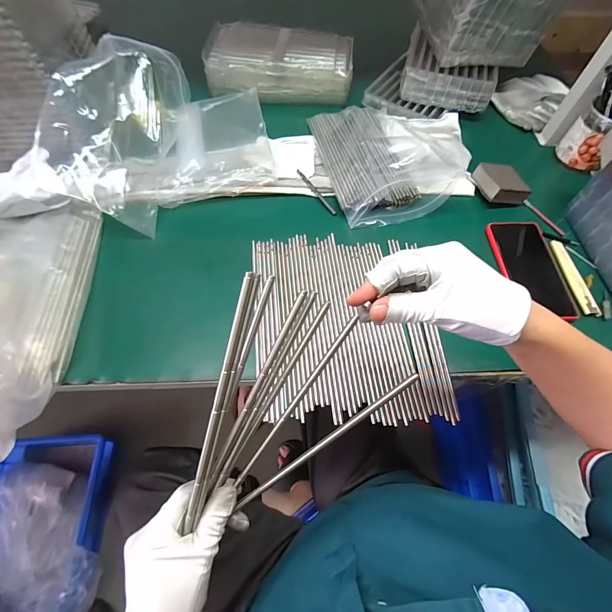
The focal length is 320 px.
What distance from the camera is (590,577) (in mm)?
173

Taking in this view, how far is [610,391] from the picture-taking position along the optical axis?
0.24 metres

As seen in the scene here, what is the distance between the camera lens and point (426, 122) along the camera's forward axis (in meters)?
0.59

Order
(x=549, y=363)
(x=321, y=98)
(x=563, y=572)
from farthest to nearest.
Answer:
(x=321, y=98) → (x=549, y=363) → (x=563, y=572)

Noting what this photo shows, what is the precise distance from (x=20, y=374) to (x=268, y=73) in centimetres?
62.1

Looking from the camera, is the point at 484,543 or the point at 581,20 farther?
the point at 581,20

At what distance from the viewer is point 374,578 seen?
0.22 meters

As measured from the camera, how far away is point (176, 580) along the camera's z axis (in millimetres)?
217

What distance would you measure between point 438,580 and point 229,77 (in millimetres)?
763

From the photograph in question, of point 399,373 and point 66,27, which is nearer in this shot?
point 399,373

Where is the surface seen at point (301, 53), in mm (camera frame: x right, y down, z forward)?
(-9, -479, 600)

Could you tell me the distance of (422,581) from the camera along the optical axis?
0.20 metres

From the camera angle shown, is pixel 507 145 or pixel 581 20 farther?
pixel 581 20

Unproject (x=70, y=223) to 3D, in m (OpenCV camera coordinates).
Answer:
(-0.348, -0.122, 0.466)

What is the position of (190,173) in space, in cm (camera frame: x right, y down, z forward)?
(-18.6, -21.3, 50.8)

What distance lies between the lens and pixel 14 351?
359mm

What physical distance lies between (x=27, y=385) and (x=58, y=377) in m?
0.03

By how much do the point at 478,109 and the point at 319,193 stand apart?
0.37 metres

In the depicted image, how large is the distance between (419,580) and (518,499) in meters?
0.58

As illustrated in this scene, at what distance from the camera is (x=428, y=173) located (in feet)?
1.77

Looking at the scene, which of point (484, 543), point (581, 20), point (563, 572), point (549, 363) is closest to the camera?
point (563, 572)

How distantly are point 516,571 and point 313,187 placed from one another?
0.50m

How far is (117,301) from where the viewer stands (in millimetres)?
435
